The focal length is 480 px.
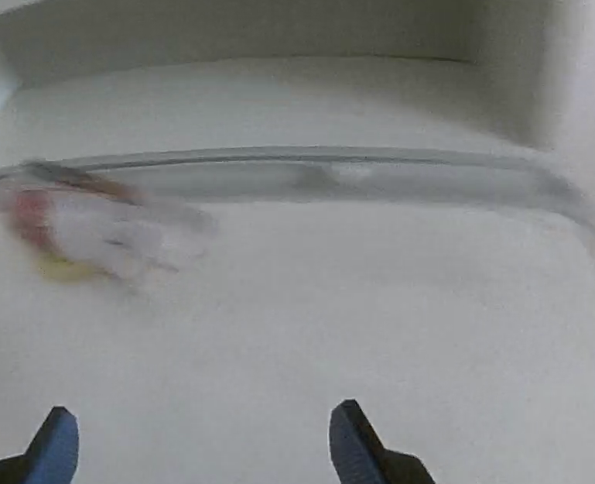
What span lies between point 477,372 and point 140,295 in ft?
0.56

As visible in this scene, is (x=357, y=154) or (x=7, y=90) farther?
(x=7, y=90)

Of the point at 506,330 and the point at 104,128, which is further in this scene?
the point at 104,128

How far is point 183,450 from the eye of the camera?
0.18m

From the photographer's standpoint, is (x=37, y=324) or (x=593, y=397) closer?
(x=593, y=397)

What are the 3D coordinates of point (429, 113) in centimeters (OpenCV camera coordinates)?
(10.4, -10.0, 35.2)

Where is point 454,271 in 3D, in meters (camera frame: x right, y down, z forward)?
(0.083, 0.014, 0.241)

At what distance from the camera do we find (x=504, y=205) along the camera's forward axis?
0.28 metres

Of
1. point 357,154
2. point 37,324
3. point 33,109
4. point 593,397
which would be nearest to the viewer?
point 593,397

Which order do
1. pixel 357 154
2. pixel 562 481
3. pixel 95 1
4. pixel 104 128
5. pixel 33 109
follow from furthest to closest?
pixel 33 109 > pixel 104 128 > pixel 357 154 > pixel 95 1 > pixel 562 481

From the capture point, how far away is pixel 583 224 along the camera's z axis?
267 millimetres

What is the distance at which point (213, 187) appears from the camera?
11.50 inches

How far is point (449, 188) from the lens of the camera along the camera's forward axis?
288 millimetres

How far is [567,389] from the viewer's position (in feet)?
0.63

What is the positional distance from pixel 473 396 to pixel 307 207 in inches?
5.50

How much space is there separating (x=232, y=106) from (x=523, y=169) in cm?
22.2

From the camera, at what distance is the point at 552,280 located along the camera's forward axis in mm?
236

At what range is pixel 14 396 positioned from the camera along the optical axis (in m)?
0.19

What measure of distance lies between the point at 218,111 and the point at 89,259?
7.01 inches

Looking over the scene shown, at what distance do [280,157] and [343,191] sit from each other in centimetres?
5.2

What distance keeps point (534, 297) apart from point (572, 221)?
7.9 centimetres

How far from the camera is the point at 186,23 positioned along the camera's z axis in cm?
40.5

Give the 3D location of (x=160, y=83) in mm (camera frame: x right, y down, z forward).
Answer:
(-118, -147, 405)
